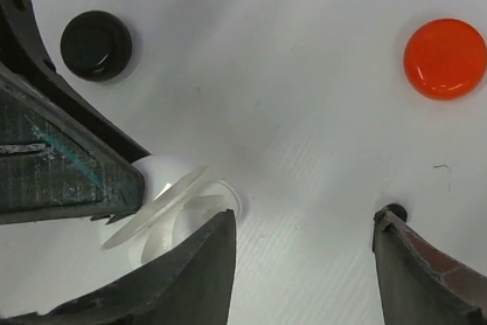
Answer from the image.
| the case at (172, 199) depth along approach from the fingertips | 7 mm |
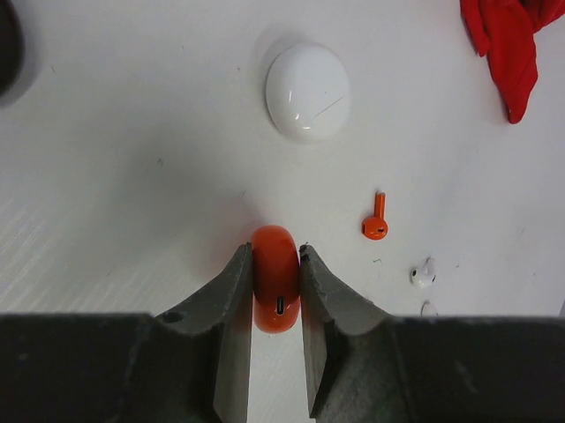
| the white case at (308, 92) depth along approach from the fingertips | 66 mm |
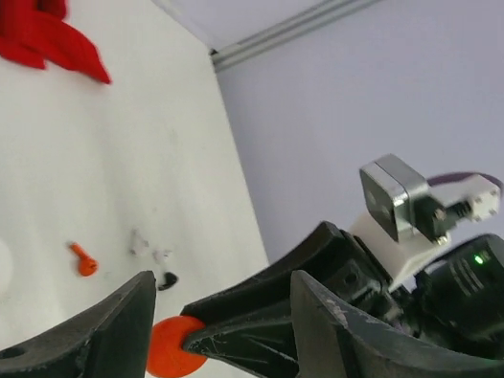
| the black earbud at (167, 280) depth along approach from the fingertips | 151 mm |
